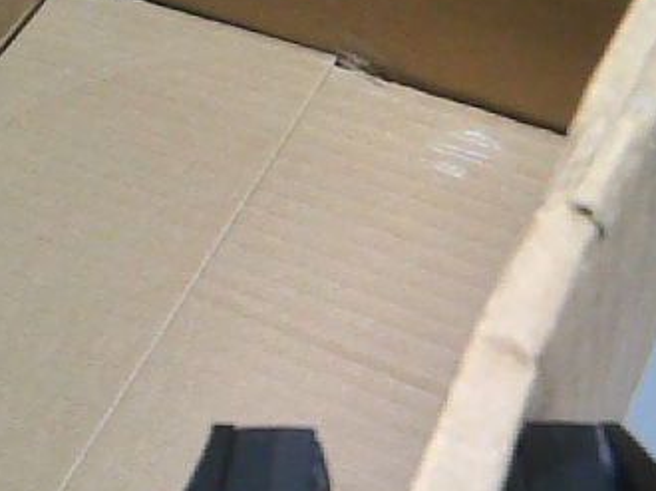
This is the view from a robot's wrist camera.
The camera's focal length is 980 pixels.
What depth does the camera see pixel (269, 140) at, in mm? 372 millimeters
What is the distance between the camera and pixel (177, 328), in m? 0.335 meters
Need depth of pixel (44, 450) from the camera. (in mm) 318 millimeters
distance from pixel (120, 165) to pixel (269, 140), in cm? 5.8 centimeters
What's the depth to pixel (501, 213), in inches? 13.5 inches
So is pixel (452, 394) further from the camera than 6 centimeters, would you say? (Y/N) Y
